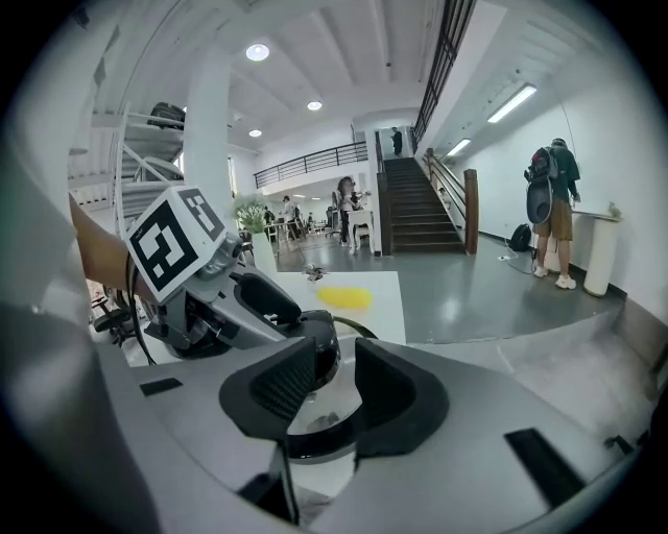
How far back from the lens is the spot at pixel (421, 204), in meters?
3.113 m

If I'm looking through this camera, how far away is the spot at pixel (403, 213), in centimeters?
307.9 cm

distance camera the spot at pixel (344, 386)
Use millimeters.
203 mm

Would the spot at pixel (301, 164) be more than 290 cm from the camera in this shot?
yes

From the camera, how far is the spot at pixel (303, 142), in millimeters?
6082 mm

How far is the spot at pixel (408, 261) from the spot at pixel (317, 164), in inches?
245.5 in

